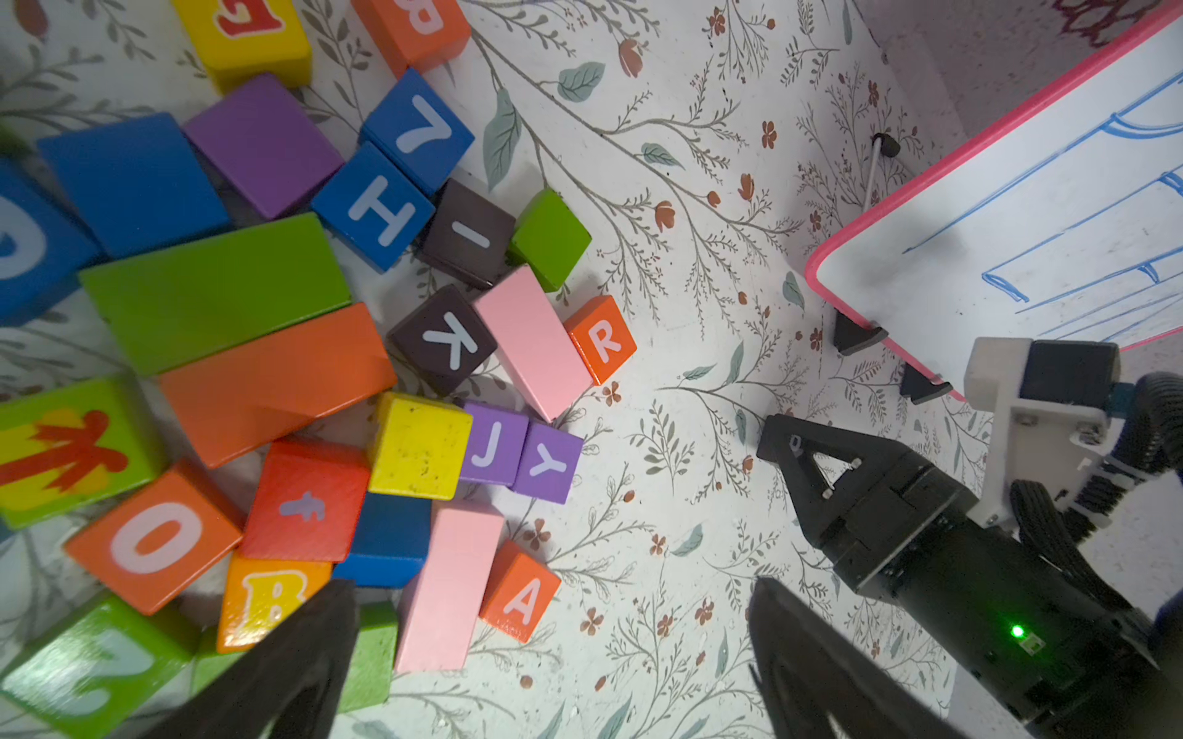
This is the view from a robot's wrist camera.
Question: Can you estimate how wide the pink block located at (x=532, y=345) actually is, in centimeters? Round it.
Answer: approximately 3 centimeters

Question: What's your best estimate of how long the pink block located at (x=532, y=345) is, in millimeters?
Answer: approximately 59 millimeters

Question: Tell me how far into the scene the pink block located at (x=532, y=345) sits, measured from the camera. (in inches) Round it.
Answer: approximately 7 inches

